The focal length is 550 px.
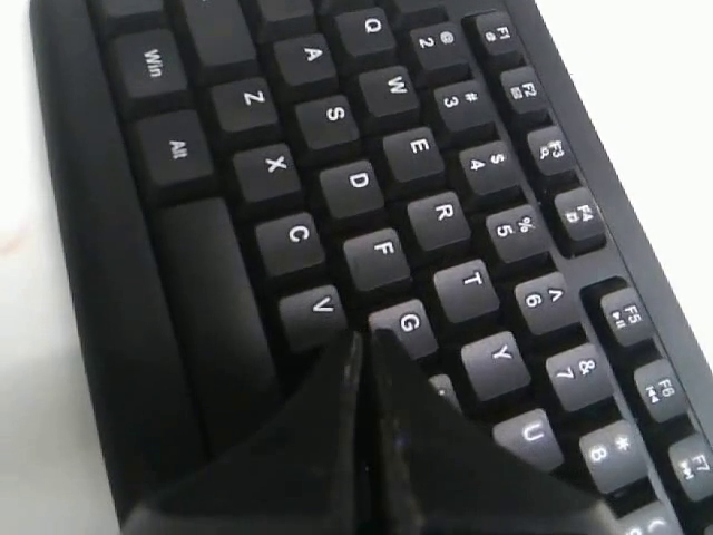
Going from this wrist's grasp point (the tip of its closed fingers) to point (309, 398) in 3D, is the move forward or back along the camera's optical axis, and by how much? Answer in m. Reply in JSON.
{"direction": "back", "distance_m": 0.035}

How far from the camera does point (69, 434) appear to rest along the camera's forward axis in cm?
12.8

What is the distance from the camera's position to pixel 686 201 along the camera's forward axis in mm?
185

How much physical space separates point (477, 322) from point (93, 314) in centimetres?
9.1

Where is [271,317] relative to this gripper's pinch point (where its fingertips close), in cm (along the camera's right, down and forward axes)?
(-2.1, -1.7, 0.8)

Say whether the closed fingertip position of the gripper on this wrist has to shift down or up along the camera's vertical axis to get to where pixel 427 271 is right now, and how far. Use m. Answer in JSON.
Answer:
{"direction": "up", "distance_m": 0.027}

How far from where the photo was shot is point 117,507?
11.9 cm

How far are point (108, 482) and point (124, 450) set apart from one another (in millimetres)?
14

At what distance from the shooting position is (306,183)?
0.456 feet

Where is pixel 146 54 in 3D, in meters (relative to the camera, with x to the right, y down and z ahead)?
(-0.053, -0.049, 0.141)

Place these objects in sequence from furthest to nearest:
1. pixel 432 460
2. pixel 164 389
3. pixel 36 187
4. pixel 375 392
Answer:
pixel 36 187 > pixel 164 389 > pixel 375 392 > pixel 432 460

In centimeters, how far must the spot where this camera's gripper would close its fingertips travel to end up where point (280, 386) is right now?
1.9

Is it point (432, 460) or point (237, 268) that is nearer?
point (432, 460)

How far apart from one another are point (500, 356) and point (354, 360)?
49mm

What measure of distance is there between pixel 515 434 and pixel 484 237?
4.8 cm

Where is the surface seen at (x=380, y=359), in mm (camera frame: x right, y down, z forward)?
(5, 21, 100)

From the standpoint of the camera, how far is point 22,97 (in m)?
0.149

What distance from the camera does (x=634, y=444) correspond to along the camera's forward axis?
0.132m

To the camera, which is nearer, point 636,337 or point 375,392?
point 375,392

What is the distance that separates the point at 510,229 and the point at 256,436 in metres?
0.093

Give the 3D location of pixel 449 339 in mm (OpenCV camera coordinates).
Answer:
(23, 23, 134)

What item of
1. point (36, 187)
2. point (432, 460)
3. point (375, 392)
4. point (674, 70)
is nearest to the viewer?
point (432, 460)

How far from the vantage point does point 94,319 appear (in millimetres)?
126

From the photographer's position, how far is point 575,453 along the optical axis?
0.130 meters

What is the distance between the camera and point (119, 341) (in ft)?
0.406

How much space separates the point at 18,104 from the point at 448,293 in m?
0.124

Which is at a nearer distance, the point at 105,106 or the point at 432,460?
the point at 432,460
